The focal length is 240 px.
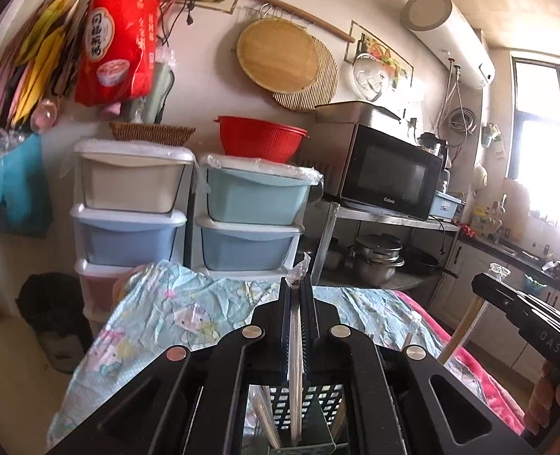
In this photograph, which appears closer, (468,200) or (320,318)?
(320,318)

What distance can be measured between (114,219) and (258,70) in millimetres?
726

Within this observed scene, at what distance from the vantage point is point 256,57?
2.509 feet

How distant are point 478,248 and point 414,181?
943 mm

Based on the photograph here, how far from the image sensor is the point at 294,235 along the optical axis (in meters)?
0.73

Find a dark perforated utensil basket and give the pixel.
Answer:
(305,429)

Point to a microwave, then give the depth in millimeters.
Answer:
(389, 175), 755 millimeters

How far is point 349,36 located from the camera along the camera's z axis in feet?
2.96

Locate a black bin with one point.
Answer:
[54, 308]

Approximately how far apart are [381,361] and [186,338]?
0.39m

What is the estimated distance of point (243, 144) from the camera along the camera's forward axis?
0.65 m

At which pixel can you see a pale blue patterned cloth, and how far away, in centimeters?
(167, 316), 40.5 centimeters

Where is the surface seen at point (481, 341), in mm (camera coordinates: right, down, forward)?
(1357, 778, 1061)

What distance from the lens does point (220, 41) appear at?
716 mm

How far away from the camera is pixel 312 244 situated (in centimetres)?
114.2

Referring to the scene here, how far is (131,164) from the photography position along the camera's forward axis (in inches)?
18.89

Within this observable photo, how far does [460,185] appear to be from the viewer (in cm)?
146.1

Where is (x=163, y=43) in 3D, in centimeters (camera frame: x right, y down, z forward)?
(-44.0, -67.6, 61.4)

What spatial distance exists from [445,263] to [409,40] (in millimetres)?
1554

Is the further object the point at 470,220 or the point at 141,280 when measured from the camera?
the point at 470,220
